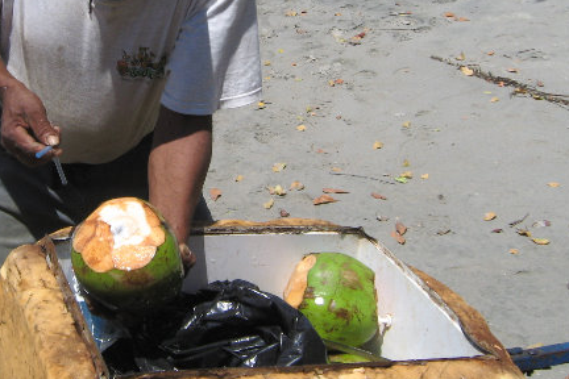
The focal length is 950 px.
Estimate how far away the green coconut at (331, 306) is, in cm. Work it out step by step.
Endpoints: (327, 252), (327, 345)
True size ≈ 19.9 cm
Apparent size = 345 - 252 = 93 px
Distance from the camera = focal length × true size / apparent size = 950 × 19.9 / 93 = 203.3 cm
